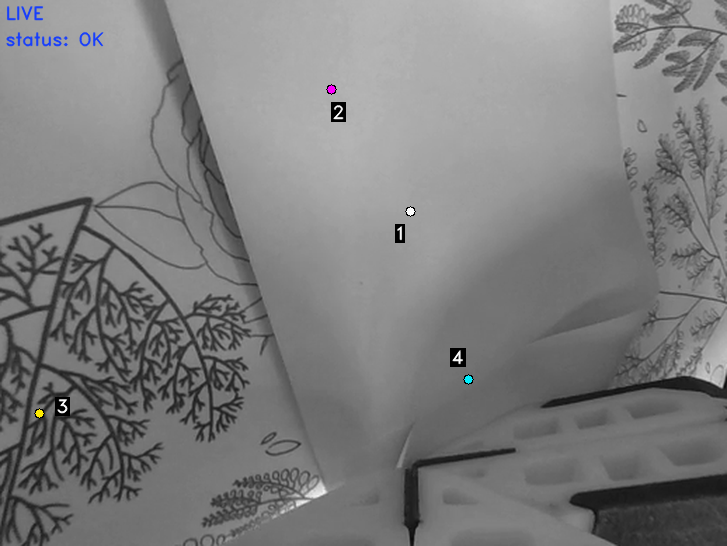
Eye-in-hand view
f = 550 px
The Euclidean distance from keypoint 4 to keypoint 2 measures 0.062 m.
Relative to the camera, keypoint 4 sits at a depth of 0.110 m.
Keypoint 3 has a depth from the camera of 0.074 m.
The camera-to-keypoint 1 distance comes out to 0.097 m.
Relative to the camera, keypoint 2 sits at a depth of 0.086 m.
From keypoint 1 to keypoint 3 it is 0.063 m.
